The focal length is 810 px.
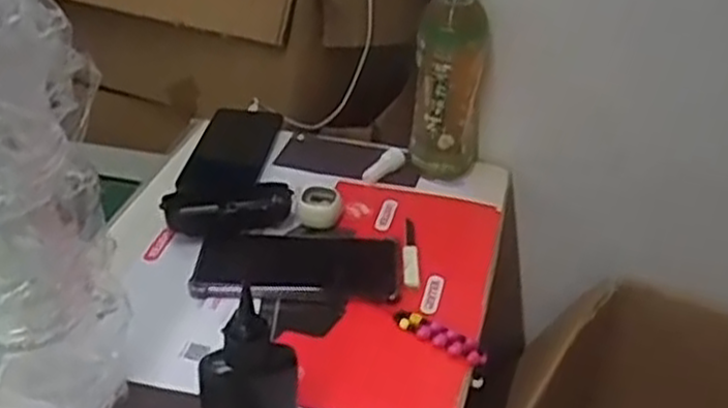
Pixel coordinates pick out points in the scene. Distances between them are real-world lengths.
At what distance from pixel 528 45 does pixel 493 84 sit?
9.9 centimetres

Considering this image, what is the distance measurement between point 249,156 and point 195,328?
0.553m

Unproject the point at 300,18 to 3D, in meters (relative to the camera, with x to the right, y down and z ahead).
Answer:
(-0.075, -0.222, 0.962)

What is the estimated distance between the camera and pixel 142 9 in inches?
40.39

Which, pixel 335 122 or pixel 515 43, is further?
pixel 335 122

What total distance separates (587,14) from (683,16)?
72 millimetres

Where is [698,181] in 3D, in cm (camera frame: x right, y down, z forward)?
(34.7, -2.3, 81.7)

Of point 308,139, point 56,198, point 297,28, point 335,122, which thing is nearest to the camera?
point 56,198

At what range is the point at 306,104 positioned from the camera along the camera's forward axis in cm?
104.4

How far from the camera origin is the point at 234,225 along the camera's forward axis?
0.713 metres

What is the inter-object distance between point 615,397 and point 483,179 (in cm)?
27.2

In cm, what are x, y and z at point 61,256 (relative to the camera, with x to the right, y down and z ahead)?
(-17.4, 3.0, 47.7)

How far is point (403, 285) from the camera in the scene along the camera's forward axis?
655 millimetres

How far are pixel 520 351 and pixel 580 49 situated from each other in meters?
0.405

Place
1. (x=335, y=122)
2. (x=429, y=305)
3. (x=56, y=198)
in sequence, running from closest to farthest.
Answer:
(x=56, y=198)
(x=429, y=305)
(x=335, y=122)

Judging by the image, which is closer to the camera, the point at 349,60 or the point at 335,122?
the point at 349,60

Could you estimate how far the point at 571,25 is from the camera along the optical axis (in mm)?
610

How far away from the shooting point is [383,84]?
106.8cm

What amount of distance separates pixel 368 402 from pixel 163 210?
0.823 ft

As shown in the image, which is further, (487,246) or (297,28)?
(297,28)

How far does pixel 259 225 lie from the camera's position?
711mm

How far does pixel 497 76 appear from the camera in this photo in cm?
76.5

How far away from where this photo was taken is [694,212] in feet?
2.859
